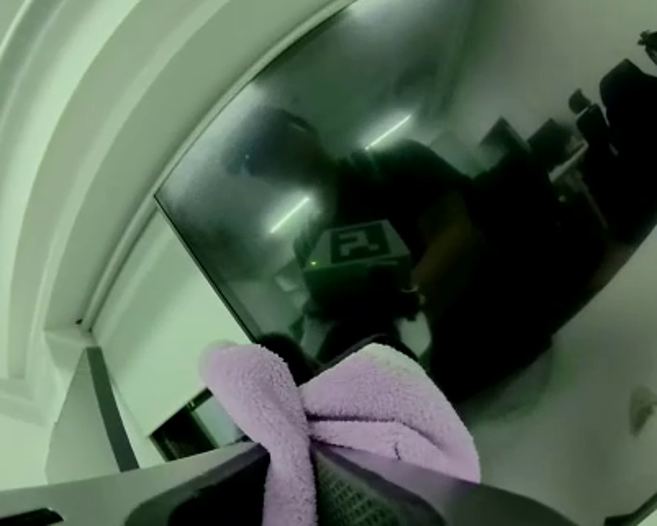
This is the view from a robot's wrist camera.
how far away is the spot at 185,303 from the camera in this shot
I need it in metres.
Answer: 0.663 metres
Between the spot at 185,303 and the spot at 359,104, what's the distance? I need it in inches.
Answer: 28.7 inches
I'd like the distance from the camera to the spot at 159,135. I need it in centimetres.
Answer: 60.5 centimetres
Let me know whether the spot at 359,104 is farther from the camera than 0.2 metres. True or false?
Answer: False
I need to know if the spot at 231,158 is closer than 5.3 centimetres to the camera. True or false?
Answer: False
